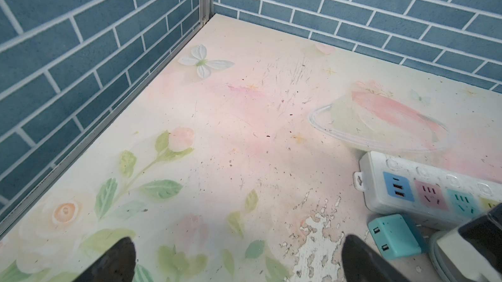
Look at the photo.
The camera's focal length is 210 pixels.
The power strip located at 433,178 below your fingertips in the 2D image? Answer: no
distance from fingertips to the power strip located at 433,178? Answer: 34.5 cm
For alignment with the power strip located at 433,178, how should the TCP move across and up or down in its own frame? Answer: 27.7 cm to the right, 11.7 cm down
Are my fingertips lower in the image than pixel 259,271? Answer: no
